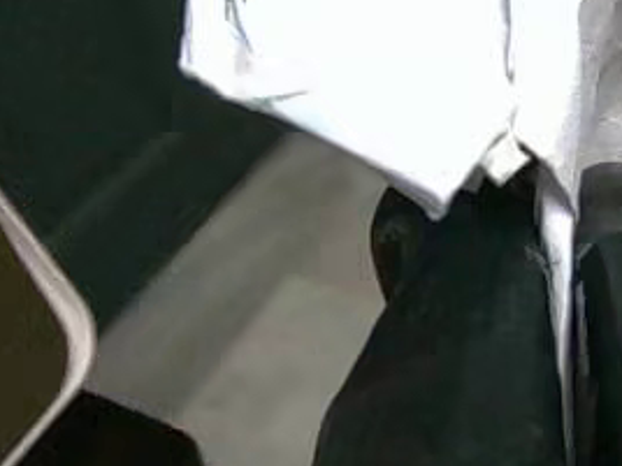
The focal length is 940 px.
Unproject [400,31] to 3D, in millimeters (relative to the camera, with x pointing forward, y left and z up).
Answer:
(84, -8, 18)

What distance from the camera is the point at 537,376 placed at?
0.062 metres

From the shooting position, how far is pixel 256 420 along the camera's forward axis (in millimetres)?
1061

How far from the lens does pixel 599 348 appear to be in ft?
0.214

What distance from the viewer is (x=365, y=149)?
0.249ft

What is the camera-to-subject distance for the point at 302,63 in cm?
8.1

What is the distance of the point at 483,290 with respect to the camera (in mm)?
67

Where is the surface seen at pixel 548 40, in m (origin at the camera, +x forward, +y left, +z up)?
(0.080, -0.021, 0.017)

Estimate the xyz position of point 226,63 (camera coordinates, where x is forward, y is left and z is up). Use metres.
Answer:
(0.083, 0.007, 0.015)

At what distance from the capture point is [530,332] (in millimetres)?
64

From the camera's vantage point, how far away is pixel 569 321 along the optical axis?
0.231 feet

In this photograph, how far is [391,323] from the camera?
0.069 meters
